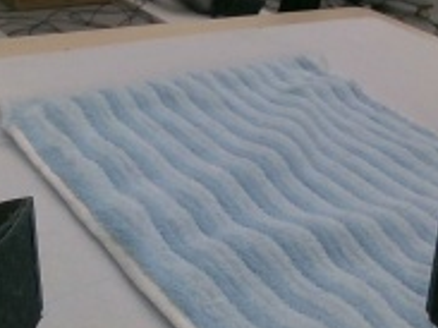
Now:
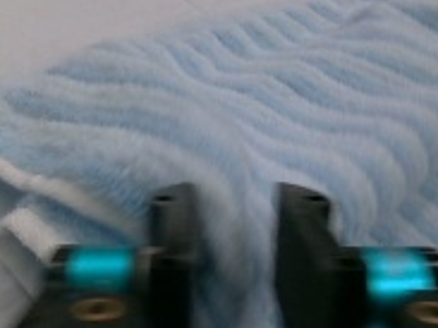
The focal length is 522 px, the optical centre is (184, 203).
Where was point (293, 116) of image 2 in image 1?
out of view
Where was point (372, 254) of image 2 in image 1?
on the gripper
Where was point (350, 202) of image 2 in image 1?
out of view
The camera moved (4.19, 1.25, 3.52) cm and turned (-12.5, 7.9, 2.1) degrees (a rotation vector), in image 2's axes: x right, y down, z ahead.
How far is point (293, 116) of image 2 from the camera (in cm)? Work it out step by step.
In image 1: out of view, so can't triangulate
Estimated depth ≈ 19.5 cm
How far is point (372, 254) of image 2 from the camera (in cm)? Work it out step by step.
In image 1: it moves with the camera, so can't triangulate
Estimated depth ≈ 8.3 cm
